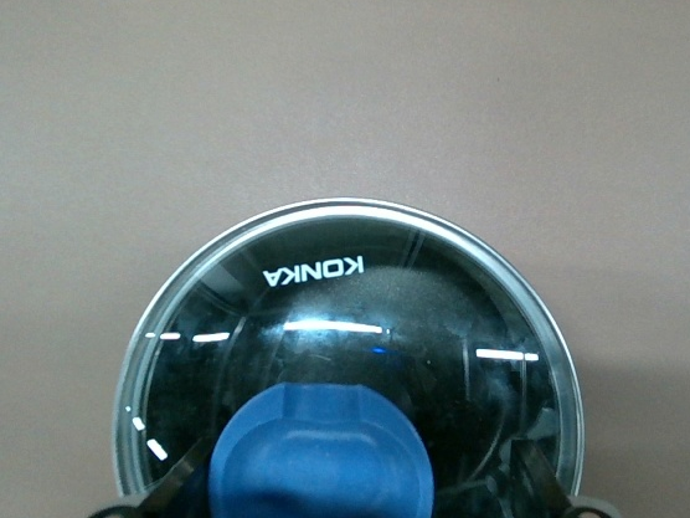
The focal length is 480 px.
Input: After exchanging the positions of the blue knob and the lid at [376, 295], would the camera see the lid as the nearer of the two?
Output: yes
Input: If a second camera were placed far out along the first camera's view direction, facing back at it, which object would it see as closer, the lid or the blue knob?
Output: the lid
